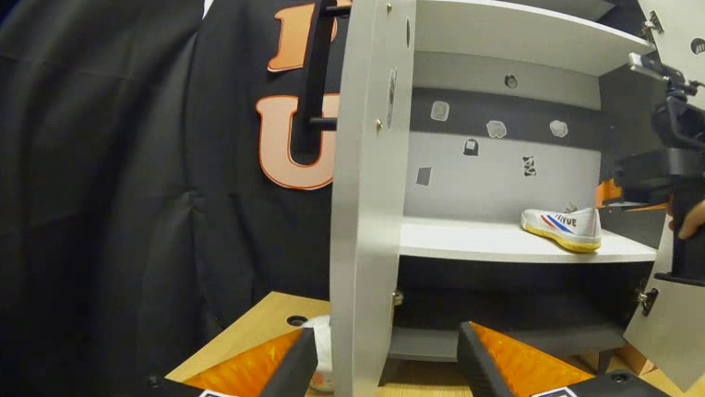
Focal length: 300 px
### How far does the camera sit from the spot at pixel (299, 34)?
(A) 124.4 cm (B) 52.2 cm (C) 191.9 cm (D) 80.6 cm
(D)

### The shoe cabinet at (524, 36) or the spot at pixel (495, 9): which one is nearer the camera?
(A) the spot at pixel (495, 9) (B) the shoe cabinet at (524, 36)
(A)

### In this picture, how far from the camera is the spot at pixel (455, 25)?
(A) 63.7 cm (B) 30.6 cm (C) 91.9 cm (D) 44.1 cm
(D)

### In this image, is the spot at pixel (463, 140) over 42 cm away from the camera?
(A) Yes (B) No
(A)

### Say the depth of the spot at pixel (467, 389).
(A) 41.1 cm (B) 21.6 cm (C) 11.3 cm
(A)

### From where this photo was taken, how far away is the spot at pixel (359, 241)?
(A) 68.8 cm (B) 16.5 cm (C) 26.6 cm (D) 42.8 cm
(B)

